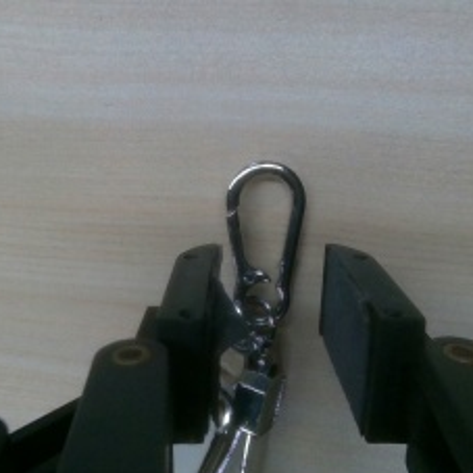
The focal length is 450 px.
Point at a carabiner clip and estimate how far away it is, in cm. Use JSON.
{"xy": [255, 307], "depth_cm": 13.2}
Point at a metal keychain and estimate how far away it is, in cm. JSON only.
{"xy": [251, 384], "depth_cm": 12.2}
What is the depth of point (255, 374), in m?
0.120
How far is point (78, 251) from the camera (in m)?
0.141
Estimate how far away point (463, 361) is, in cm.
6.9
